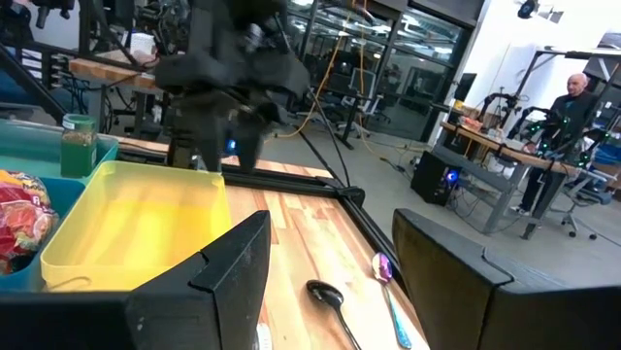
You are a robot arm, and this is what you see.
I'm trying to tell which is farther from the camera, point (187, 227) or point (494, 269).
My answer is point (187, 227).
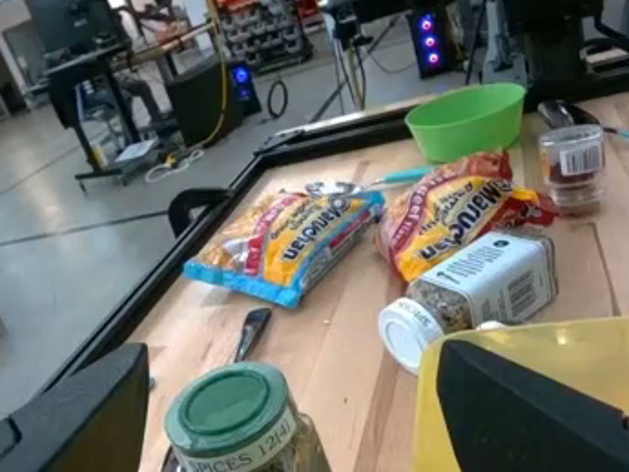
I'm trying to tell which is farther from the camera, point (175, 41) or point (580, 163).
My answer is point (175, 41).
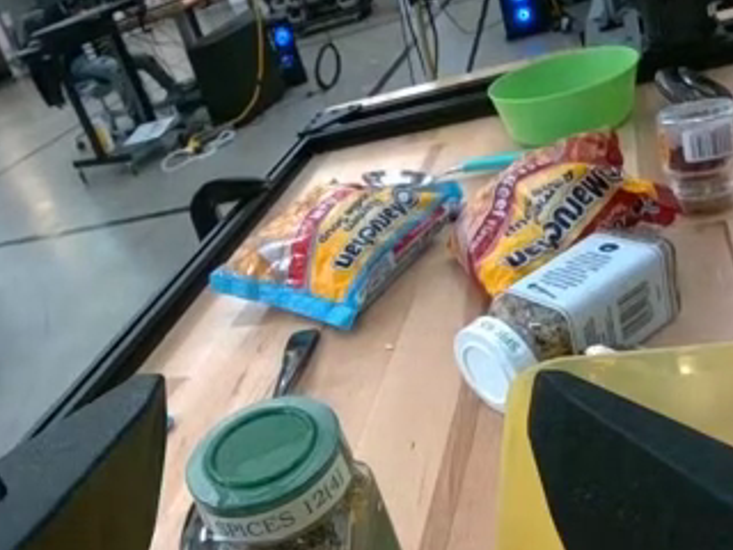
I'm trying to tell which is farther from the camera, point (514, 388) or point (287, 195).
My answer is point (287, 195).
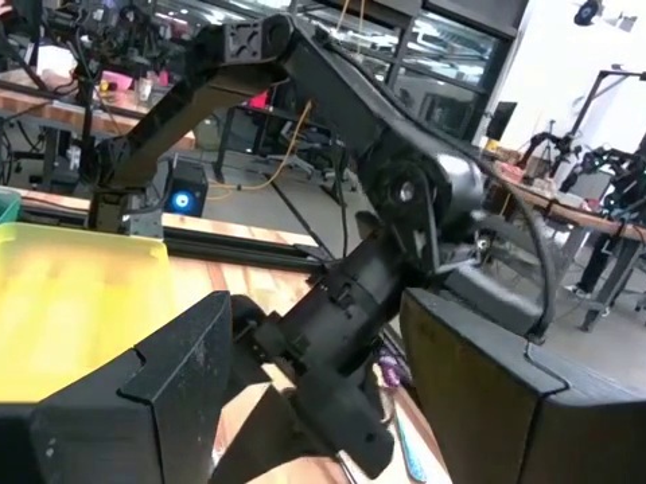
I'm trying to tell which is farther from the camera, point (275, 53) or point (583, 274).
My answer is point (583, 274).
